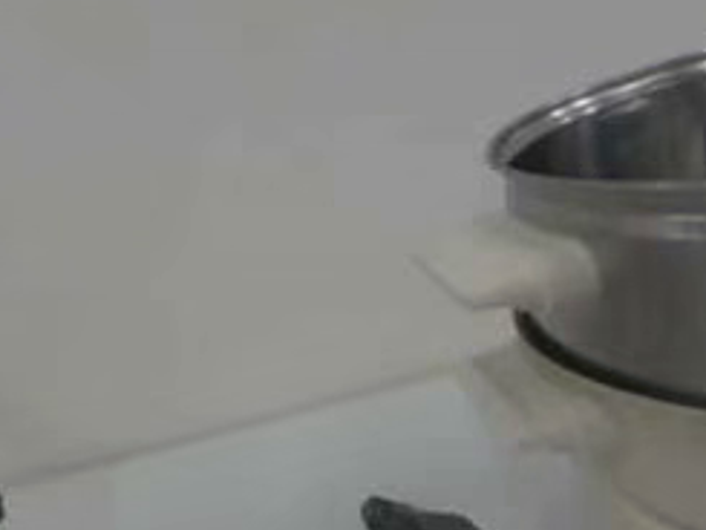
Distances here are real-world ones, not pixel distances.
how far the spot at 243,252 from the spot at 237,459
15.3 cm
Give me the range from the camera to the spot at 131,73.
66.3 cm
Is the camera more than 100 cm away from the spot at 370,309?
No
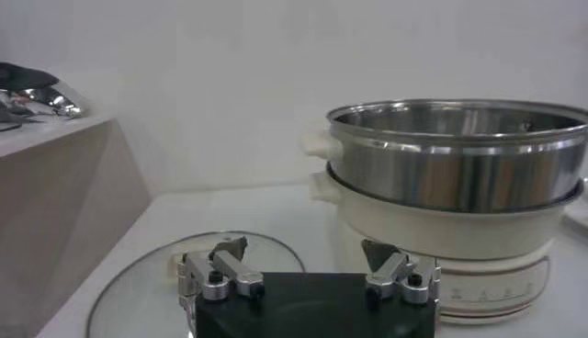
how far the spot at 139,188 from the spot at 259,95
38.3 cm
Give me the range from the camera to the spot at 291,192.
71.5 cm
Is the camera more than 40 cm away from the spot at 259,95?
Yes
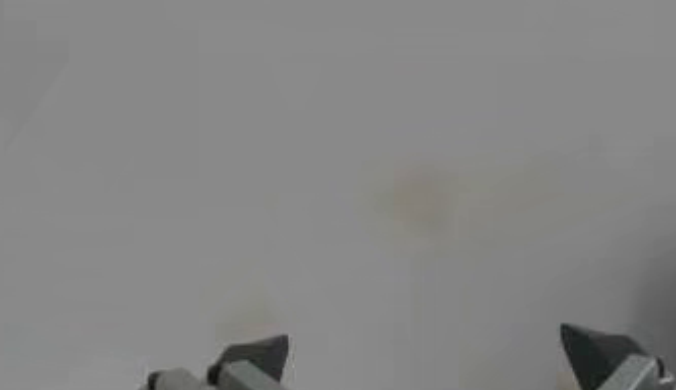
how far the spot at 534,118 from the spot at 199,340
45.6 cm
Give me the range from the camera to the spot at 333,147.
75.0 cm
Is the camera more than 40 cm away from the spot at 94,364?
Yes
